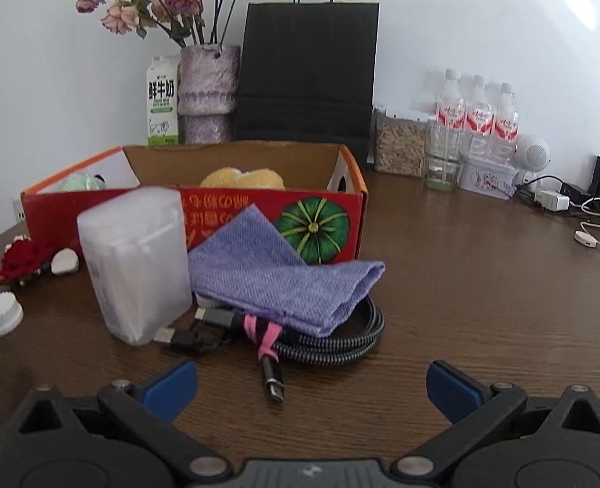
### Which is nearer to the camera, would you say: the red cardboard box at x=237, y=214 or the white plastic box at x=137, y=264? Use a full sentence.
Of the red cardboard box at x=237, y=214 and the white plastic box at x=137, y=264, the camera is closer to the white plastic box.

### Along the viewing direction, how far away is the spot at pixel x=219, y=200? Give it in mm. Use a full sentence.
The spot at pixel x=219, y=200 lies at roughly 264 millimeters from the camera.

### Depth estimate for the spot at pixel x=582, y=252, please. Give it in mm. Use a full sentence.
As far as I can tell, the spot at pixel x=582, y=252 is 382 millimeters from the camera.

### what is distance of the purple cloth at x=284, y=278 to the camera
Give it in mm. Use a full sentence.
As far as I can tell, the purple cloth at x=284, y=278 is 224 millimeters from the camera.

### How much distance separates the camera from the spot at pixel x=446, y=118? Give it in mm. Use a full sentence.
The camera depth at the spot at pixel x=446, y=118 is 607 millimeters.

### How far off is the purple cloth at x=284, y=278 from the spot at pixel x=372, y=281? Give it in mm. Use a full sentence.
The distance separating the spot at pixel x=372, y=281 and the purple cloth at x=284, y=278 is roughly 57 millimeters.

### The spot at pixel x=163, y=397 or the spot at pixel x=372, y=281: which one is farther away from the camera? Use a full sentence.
Checking the spot at pixel x=163, y=397 against the spot at pixel x=372, y=281, the farther from the camera turns out to be the spot at pixel x=372, y=281.

